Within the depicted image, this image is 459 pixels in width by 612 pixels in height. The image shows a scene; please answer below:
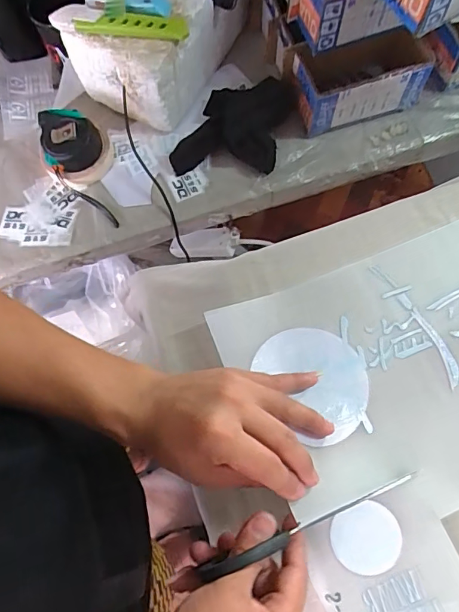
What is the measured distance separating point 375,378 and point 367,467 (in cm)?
7.3

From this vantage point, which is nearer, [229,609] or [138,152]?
[229,609]

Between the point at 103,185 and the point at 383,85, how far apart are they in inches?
14.94

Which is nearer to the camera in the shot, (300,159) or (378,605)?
(378,605)

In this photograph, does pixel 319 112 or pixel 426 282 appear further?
pixel 319 112

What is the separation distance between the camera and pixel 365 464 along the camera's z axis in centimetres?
35.3

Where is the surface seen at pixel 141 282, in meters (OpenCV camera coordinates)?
(-0.087, -0.023, 0.446)

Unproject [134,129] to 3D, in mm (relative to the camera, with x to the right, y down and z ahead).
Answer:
(-131, -243, 625)

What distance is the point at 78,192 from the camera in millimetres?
603

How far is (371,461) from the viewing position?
1.167 ft

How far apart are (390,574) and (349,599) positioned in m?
0.036

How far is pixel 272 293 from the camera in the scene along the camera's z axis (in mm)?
411

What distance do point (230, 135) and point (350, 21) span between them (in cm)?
18.6

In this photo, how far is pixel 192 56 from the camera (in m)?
0.581

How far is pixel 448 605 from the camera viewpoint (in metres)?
0.328

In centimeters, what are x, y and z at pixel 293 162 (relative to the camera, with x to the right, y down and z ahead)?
(8.4, -19.0, 59.9)

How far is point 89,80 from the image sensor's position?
608mm

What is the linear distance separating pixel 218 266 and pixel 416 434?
22.2 cm

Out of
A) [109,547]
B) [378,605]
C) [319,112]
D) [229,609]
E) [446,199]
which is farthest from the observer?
[319,112]

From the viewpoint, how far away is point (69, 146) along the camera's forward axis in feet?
1.858

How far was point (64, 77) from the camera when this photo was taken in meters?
0.622

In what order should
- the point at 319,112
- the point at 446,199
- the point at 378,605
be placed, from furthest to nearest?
the point at 319,112 → the point at 446,199 → the point at 378,605

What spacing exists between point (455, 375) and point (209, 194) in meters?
0.361
